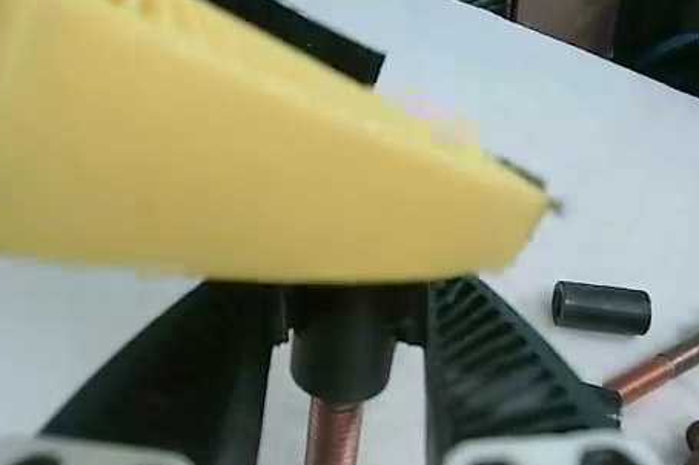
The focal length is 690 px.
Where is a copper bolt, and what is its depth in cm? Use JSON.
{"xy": [329, 451], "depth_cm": 13.5}
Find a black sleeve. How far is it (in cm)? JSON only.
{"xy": [344, 349], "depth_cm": 12.1}
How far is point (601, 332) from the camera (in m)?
0.276
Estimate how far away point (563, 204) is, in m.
0.345
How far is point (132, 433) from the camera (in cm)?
8.2
